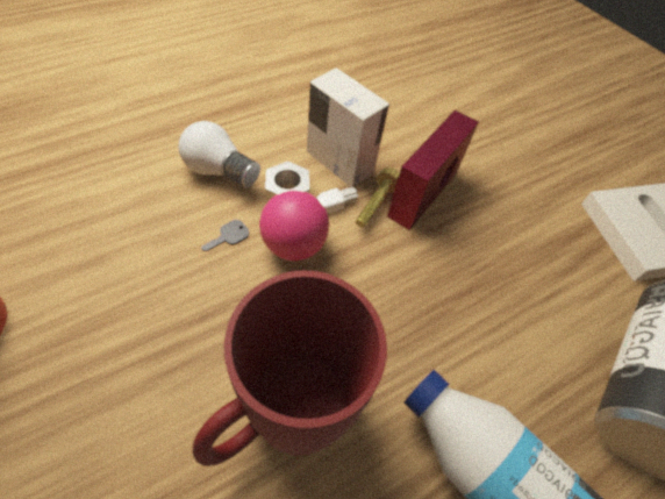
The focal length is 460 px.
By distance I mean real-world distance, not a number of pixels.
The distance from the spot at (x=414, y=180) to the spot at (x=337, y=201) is 3 inches.
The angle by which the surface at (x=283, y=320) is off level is 86°.
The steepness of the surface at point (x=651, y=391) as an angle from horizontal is 41°.
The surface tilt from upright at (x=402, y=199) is 0°.
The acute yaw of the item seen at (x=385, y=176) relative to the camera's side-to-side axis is 60°.
